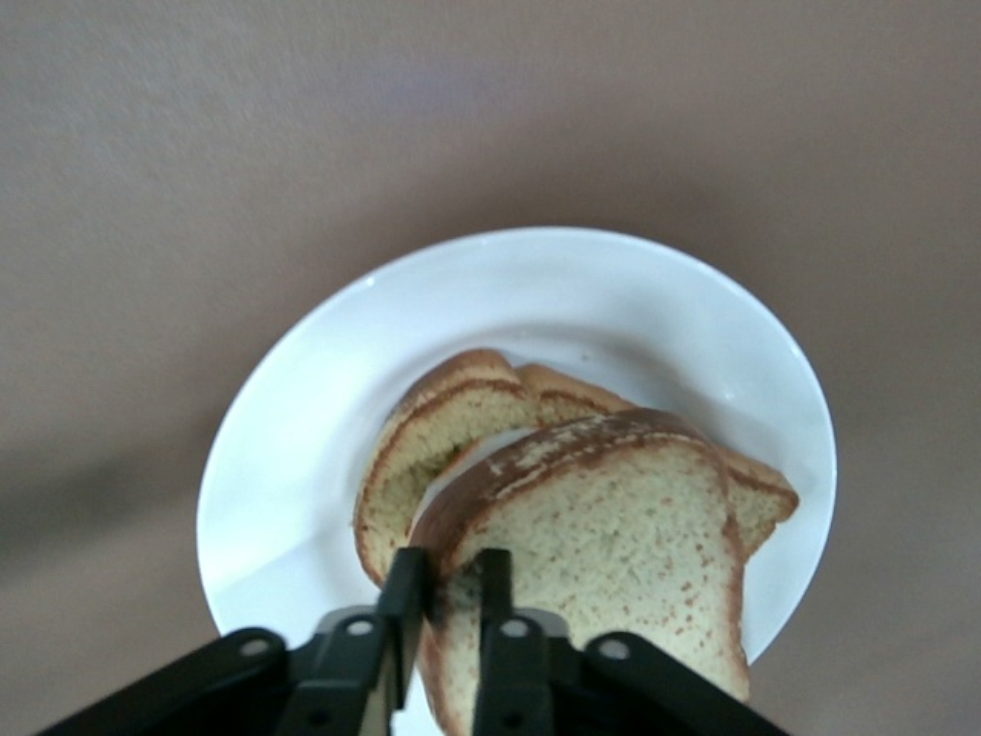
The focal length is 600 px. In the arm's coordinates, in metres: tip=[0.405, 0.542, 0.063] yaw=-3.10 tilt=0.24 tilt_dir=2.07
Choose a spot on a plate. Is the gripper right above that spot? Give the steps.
Plate: at (618, 310)
Spot straight below the gripper: (455, 586)
Gap right in the picture ≈ 0.059 m
Gap up in the picture ≈ 0.065 m
Picture right, in the arm's axes = (cos(yaw), sin(yaw)) = (cos(-3.10), sin(-3.10)) = (-0.999, -0.042)
Picture up, in the arm's axes = (-sin(yaw), cos(yaw)) = (0.042, -0.999)
Move = gap right × picture right + gap up × picture up = 0.059 × (-0.999, -0.042) + 0.065 × (0.042, -0.999) = (-0.056, -0.067) m
New position = tip + move = (0.405, 0.542) + (-0.056, -0.067) = (0.349, 0.475) m
Distance to move = √((-0.056)² + (-0.067)²) = 0.087 m
Lined up (within 0.02 m)? 0.087 ≥ 0.02, so no
